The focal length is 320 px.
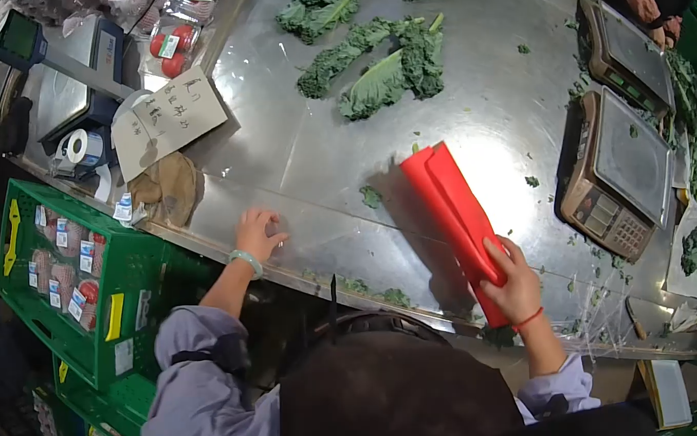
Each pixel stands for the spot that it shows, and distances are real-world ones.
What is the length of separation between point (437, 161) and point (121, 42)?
934 millimetres

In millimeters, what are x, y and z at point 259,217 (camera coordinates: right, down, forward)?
(-173, -1, 599)

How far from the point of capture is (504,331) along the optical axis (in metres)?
0.473

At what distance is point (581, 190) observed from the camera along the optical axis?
21.83 inches

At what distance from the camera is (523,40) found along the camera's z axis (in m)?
0.644

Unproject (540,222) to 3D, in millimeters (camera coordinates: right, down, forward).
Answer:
(435, 15, 621)

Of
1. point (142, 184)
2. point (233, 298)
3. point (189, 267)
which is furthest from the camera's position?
point (189, 267)

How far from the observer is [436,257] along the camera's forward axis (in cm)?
71.9

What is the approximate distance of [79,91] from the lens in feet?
1.708

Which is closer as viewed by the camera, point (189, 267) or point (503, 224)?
point (503, 224)

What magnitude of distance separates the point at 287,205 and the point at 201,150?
245 millimetres

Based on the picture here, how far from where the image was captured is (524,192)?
2.051ft

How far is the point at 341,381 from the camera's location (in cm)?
26.3

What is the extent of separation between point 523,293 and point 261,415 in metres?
0.396

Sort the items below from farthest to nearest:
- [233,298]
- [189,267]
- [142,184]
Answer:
[189,267]
[142,184]
[233,298]

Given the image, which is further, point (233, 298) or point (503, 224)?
point (503, 224)

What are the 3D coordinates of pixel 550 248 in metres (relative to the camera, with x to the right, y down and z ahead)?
(0.464, 0.073, 0.615)

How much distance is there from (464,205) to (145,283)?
2.330 feet

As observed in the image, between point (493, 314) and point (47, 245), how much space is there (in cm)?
117.1

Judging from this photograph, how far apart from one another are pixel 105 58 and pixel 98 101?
0.480ft

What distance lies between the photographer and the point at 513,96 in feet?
2.108

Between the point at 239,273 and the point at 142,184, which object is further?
the point at 142,184

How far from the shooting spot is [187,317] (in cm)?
37.3
